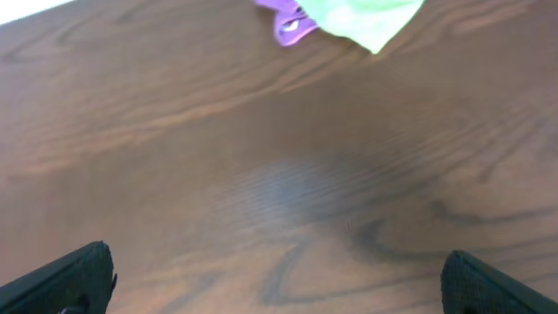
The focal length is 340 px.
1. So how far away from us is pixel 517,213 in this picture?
About 30.2 centimeters.
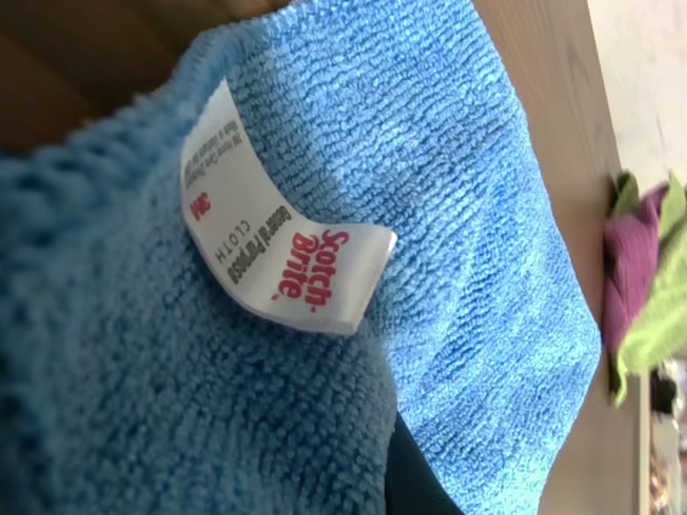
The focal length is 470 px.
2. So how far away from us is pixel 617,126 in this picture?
About 61.1 centimeters.
